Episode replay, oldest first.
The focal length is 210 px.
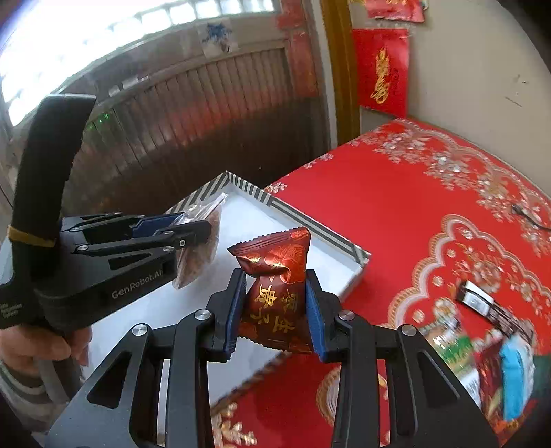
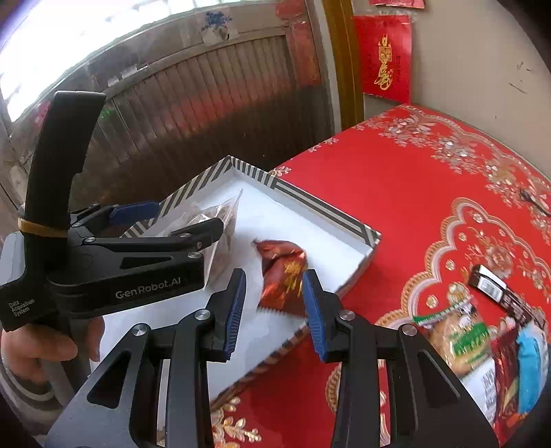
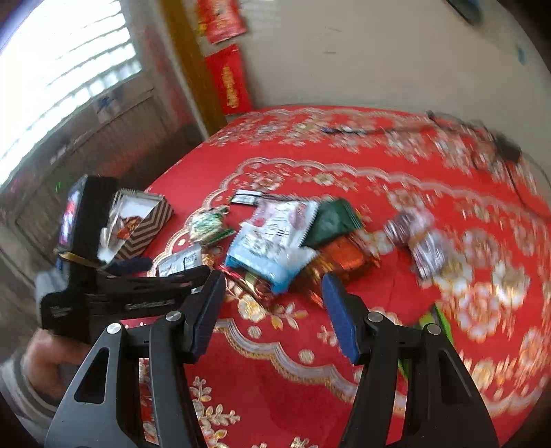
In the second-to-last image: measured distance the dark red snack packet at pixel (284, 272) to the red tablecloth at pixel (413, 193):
7.4 inches
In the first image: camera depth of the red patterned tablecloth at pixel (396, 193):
9.9 inches
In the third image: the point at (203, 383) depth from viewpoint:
5.7 inches
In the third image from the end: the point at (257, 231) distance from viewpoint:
9.8 inches
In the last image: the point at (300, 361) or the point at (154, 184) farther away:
The point at (154, 184)
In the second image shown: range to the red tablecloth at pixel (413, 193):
8.4 inches
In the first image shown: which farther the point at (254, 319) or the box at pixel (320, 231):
The box at pixel (320, 231)
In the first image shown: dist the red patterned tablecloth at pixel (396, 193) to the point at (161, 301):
12.7 inches
